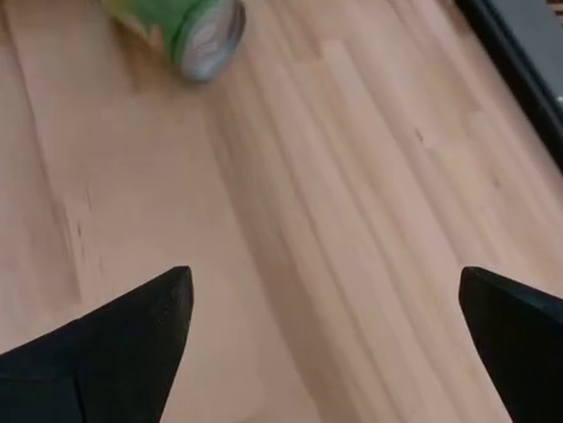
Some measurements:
1. Estimate depth: the surface at [141, 190].
Roughly 11.6 inches
2. Tell me the distance from the camera to the surface at [531, 200].
Roughly 13.3 inches
3. How far away does the surface at [397, 418] sit from the point where this was shot?
Roughly 10.5 inches
4. Of the surface at [384, 140] and the surface at [360, 322], which has the smaller depth?
The surface at [360, 322]
5. How far from the surface at [397, 418] is the surface at [360, 322]?
Roughly 2.5 inches
